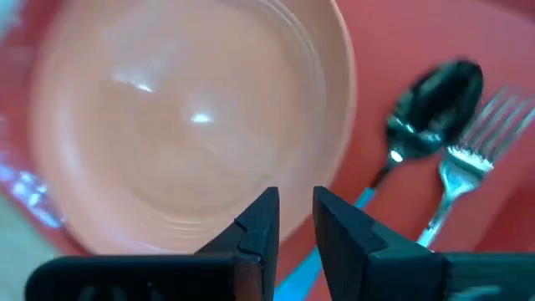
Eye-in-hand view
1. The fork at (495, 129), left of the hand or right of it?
right
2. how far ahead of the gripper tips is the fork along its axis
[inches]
around 2.5 inches
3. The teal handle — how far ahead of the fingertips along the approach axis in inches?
around 1.8 inches
